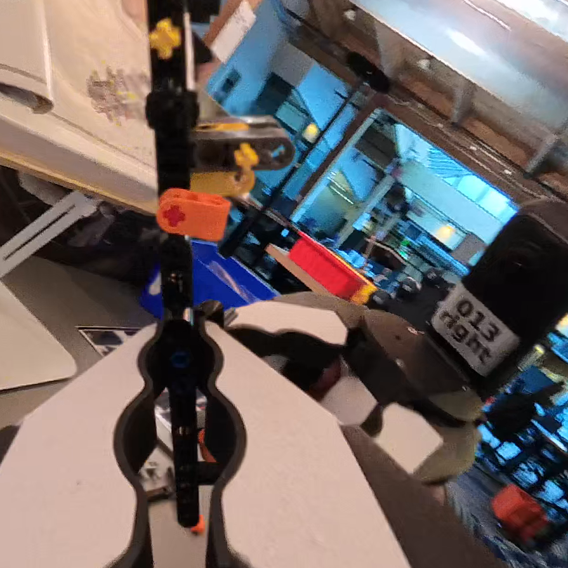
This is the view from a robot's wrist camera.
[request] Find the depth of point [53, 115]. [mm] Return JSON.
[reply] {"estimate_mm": 294}
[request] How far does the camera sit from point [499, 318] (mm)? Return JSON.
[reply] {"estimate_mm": 261}
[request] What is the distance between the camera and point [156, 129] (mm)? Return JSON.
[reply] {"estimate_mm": 109}
